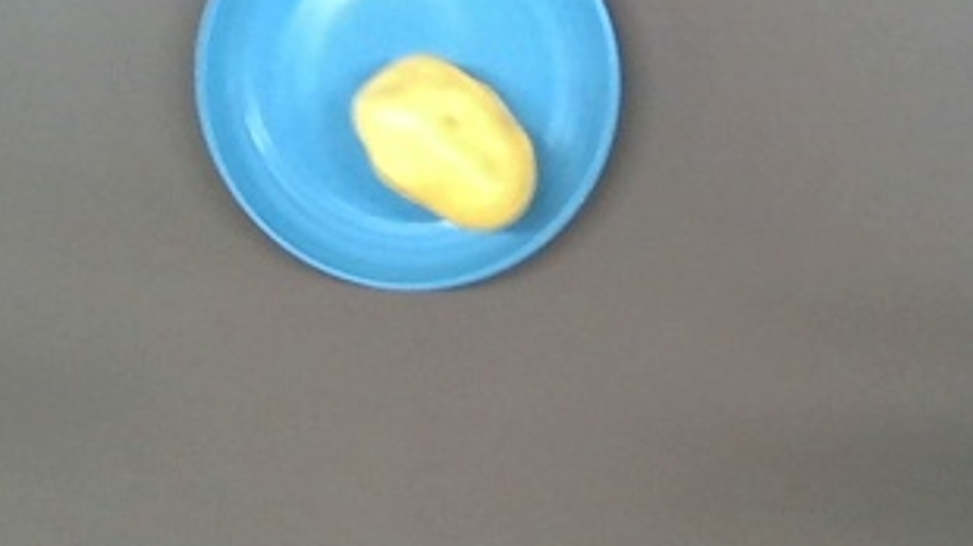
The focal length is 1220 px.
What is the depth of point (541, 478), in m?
0.63
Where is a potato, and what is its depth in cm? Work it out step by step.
Pixel: (444, 139)
Opposite edges: (362, 86), (532, 199)
Span in pixels = √((532 - 362)² + (199 - 86)²) = 204 px
Physical span ≈ 9.3 cm
Depth = focal length · physical span / span in pixels = 1220 · 9.3 / 204 = 55.6 cm
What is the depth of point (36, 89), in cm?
60.1
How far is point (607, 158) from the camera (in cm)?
58.5
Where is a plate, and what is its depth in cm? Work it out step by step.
Pixel: (284, 36)
Opposite edges: (196, 80), (623, 80)
Span in pixels = 623 - 196 = 427 px
Physical span ≈ 20.3 cm
Depth = focal length · physical span / span in pixels = 1220 · 20.3 / 427 = 58.0 cm
